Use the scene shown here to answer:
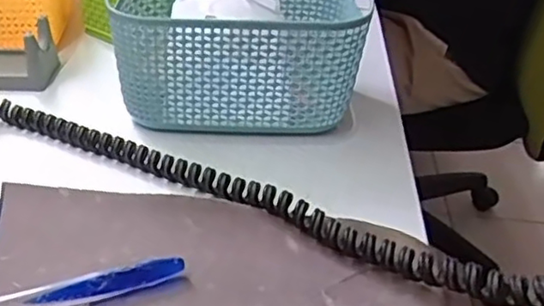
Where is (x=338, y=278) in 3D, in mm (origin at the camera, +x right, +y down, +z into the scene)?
(31, 58, 311)

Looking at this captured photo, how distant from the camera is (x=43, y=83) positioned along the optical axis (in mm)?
464

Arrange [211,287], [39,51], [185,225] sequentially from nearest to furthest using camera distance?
[211,287] → [185,225] → [39,51]

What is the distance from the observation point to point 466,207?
1.673 metres

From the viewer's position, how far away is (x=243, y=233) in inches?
13.11

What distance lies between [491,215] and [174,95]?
143.0 centimetres

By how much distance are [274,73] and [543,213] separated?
1550 mm

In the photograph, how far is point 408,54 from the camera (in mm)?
1137

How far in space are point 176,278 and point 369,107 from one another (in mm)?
223

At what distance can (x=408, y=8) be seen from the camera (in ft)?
3.786

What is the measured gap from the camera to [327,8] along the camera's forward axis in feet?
1.563

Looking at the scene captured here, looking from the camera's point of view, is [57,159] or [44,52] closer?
[57,159]

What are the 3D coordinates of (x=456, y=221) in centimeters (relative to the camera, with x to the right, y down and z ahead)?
(45.5, 16.8, 167.2)

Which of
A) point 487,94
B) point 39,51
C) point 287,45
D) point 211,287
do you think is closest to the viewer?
point 211,287

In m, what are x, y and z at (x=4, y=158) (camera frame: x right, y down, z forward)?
(-0.172, 0.004, 0.399)

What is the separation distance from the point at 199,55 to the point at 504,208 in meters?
1.460

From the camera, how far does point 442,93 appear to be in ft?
3.938

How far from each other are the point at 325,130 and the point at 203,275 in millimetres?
155

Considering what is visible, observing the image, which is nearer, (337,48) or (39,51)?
(337,48)

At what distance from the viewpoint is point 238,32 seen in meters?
0.373

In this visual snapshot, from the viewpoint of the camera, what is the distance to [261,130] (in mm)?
416

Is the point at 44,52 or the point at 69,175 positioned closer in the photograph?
the point at 69,175

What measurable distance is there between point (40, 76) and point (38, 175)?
10.2cm
